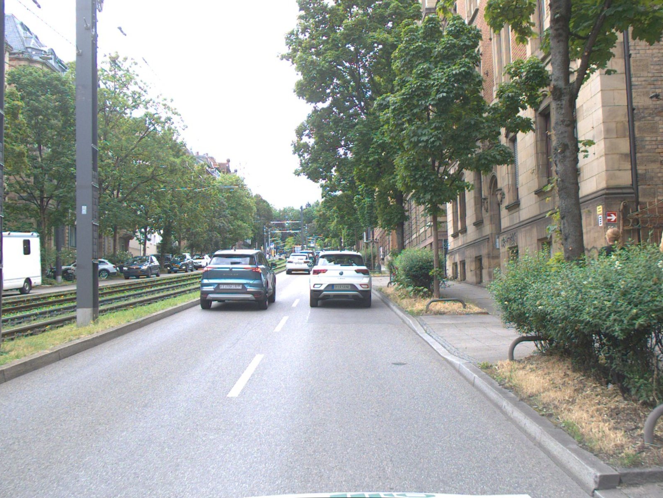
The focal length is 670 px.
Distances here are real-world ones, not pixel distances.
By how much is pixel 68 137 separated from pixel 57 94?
2457mm

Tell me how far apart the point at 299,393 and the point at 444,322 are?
686cm

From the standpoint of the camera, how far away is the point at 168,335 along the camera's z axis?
42.1 ft

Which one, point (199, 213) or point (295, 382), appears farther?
point (199, 213)

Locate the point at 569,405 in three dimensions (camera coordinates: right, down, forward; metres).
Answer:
(2.09, 1.31, 5.84)

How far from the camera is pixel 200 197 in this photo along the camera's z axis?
226 ft

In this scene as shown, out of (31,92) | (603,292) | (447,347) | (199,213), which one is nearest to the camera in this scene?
(603,292)

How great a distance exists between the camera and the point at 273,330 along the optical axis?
13692 millimetres

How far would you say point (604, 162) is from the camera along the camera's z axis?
516 inches

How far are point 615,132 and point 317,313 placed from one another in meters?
8.20

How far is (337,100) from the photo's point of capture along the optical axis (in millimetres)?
23571

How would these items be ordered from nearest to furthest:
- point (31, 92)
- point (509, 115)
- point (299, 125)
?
point (509, 115) < point (299, 125) < point (31, 92)

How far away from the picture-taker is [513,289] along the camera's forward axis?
7.62 m

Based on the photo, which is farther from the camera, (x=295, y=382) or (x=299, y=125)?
(x=299, y=125)

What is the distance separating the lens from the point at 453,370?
8.82m

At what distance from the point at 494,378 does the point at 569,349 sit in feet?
3.19

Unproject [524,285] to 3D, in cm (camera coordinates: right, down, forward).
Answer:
(213, 38, 732)

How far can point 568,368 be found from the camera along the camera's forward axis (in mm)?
7007

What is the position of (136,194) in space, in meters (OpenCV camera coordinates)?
(-16.13, -4.24, 55.61)

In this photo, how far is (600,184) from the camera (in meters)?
13.3

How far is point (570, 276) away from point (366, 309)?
13.2 meters

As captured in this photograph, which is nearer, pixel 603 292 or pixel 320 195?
pixel 603 292

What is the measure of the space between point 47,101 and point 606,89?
109 feet
